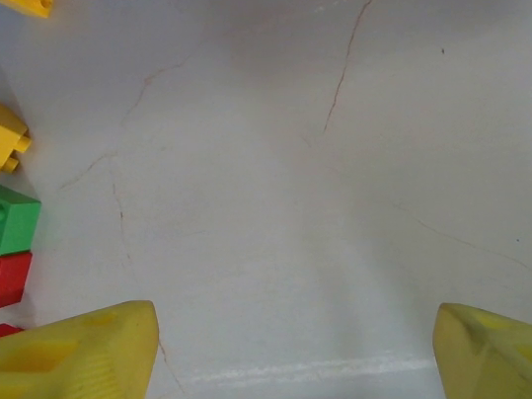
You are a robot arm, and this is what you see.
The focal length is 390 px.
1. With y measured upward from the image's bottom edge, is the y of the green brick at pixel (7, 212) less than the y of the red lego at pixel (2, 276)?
no
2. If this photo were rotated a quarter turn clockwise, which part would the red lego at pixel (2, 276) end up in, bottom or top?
top
